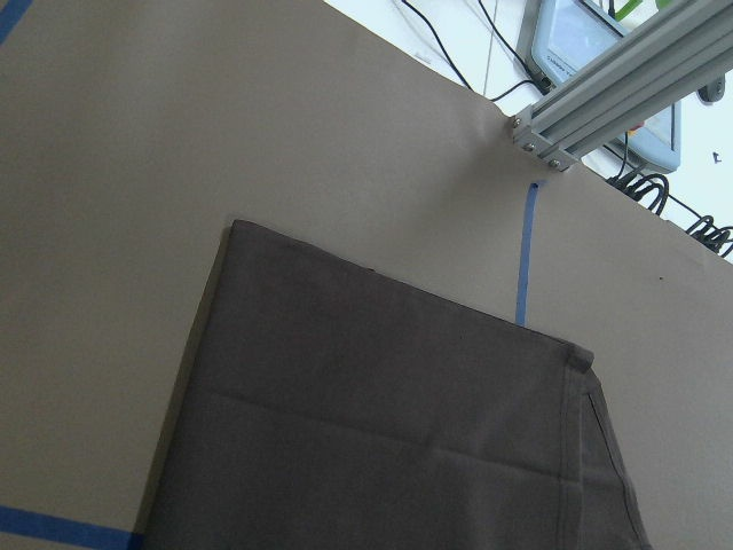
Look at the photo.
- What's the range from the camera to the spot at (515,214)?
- 47.1cm.
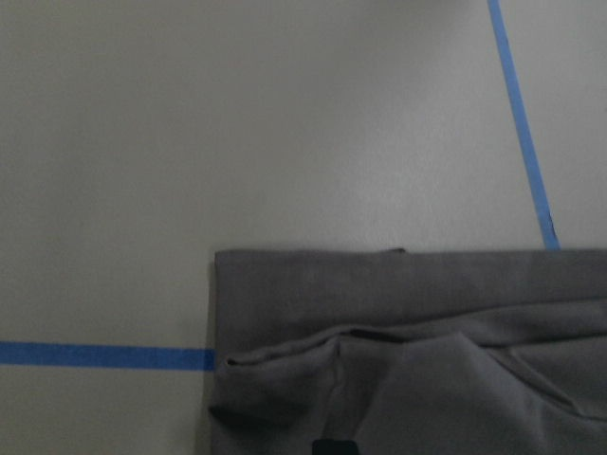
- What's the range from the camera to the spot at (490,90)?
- 26.7cm.
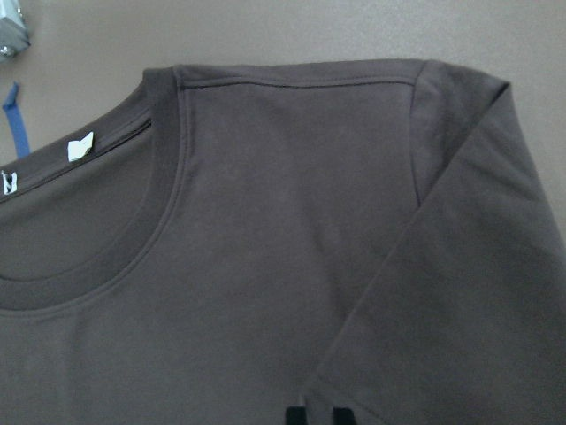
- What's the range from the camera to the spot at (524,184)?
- 18.1cm.
